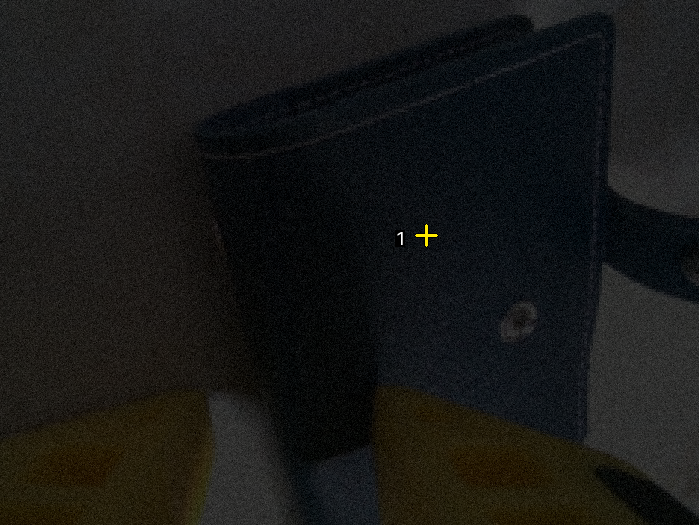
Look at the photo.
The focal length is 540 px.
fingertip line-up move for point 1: Right: 0.9 in and up: 1.2 in.
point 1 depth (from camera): 3.3 in.
